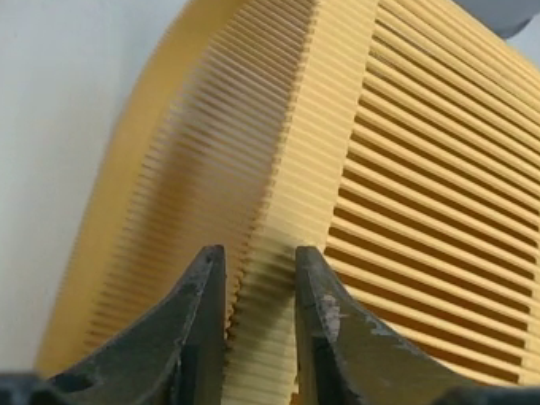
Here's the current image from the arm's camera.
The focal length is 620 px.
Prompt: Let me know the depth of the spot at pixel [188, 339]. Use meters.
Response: 0.092m

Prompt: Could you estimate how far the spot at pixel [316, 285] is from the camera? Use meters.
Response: 0.117m

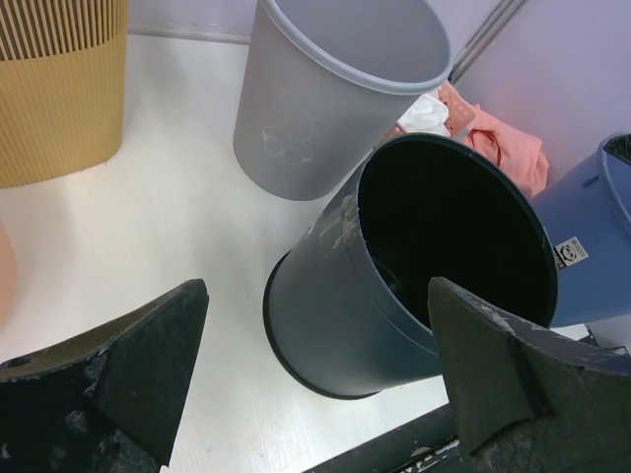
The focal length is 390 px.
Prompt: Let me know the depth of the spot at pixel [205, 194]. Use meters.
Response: 0.553m

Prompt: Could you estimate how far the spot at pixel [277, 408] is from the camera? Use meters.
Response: 0.463m

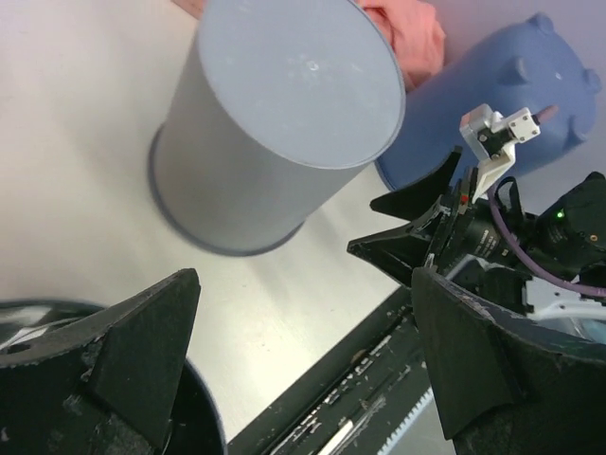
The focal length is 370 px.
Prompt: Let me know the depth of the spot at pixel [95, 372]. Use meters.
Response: 0.077m

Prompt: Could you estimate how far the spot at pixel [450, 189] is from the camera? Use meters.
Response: 0.409m

